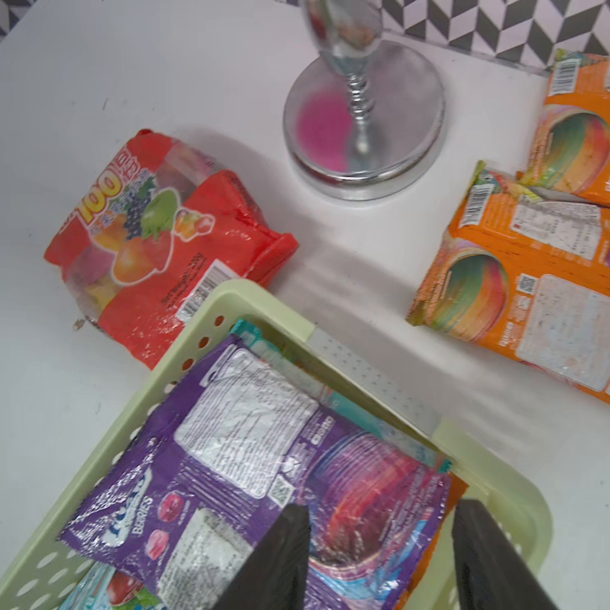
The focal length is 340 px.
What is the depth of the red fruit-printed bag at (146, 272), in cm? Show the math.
Actual size ~ 15.0 cm
Edge pixels: (100, 328), (231, 172)
Size in pixels = sqrt((231 - 100)**2 + (328 - 172)**2) = 204 px
Distance from the camera = focal length * actual size / size in pixels = 340 * 15.0 / 204 = 25.0 cm
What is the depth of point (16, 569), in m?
0.190
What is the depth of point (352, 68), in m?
0.246
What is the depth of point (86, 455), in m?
0.268
